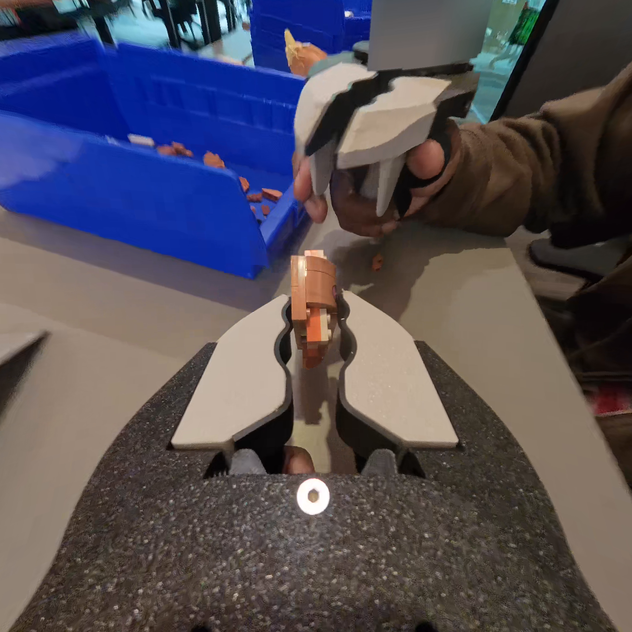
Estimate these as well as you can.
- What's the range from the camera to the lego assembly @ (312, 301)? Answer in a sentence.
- The camera is separated from the lego assembly @ (312, 301) by 0.119 metres.
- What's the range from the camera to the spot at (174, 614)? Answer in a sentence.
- The camera is separated from the spot at (174, 614) by 0.037 metres.
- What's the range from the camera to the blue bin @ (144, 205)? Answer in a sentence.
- The camera is separated from the blue bin @ (144, 205) by 0.193 metres.
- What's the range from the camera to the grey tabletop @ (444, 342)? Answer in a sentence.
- The camera is separated from the grey tabletop @ (444, 342) by 0.221 metres.
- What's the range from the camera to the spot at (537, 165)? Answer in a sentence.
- The camera is separated from the spot at (537, 165) by 0.285 metres.
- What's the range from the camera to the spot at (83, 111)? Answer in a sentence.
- The camera is separated from the spot at (83, 111) by 0.307 metres.
